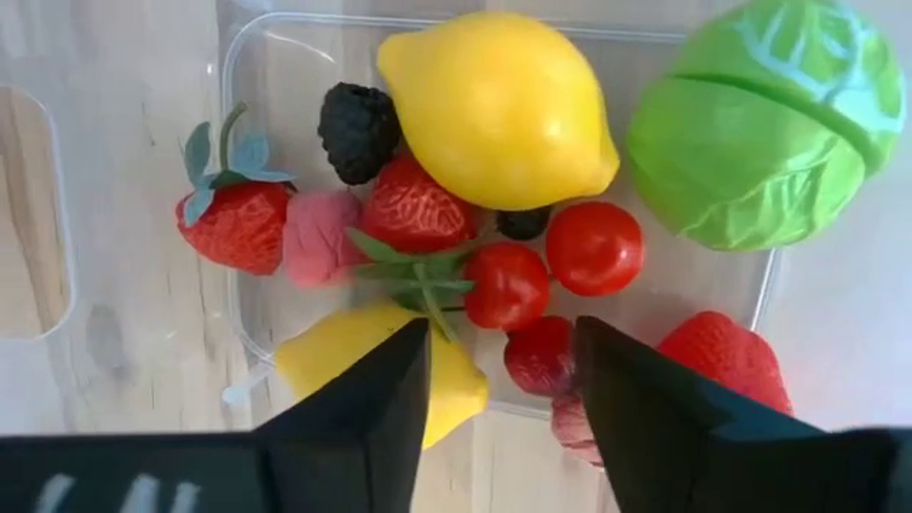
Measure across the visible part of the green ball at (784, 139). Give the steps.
True span ~ 4.7 cm
Edges: (682, 48), (851, 199)
Apparent span = sqrt((851 - 682)**2 + (199 - 48)**2) = 227 px
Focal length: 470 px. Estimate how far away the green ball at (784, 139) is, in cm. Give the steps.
Distance = focal length * true span / apparent span = 470 * 4.7 / 227 = 9.7 cm
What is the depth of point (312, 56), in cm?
14.1
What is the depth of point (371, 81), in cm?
13.9
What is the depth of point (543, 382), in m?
0.13
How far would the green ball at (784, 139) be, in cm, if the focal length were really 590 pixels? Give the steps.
Distance = focal length * true span / apparent span = 590 * 4.7 / 227 = 12.2 cm
